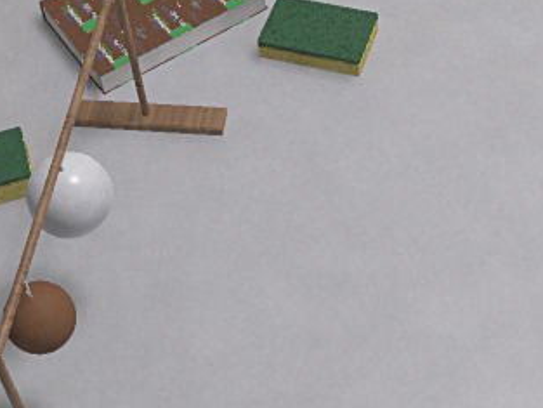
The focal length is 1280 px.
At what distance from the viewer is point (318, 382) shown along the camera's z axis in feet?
3.59

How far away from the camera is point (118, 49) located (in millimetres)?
1309

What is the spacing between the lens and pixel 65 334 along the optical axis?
0.97 m

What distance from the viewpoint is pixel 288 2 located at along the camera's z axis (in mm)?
1334

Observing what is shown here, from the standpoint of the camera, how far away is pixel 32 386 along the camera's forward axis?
1.11 m

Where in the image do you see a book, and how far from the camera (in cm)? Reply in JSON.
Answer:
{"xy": [162, 4], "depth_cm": 134.4}

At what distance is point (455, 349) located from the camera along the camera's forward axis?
1.10 m

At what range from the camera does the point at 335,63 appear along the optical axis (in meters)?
1.29

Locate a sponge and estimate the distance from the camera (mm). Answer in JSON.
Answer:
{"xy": [318, 35], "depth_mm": 1302}

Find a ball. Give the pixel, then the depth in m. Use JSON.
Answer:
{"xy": [42, 318], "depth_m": 0.961}

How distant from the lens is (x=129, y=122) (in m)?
1.27
